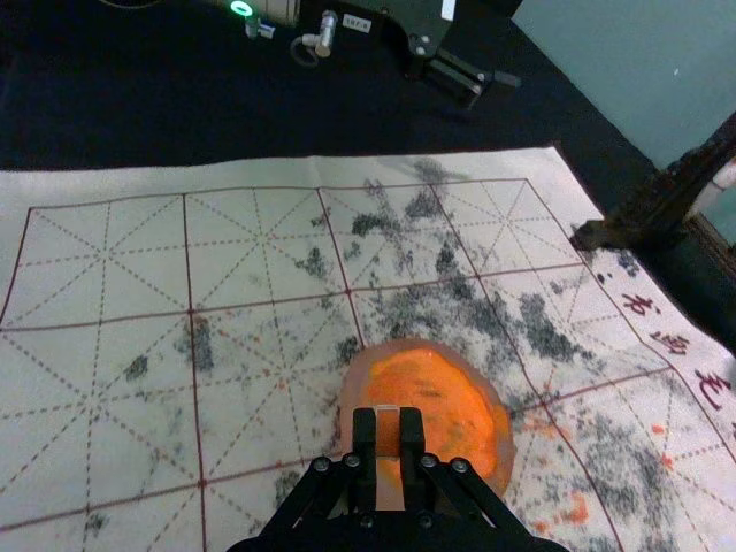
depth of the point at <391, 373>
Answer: approximately 255 mm
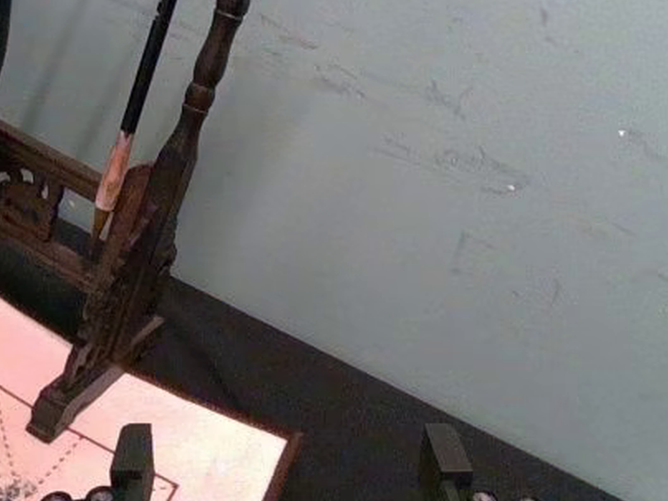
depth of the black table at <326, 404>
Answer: approximately 389 mm
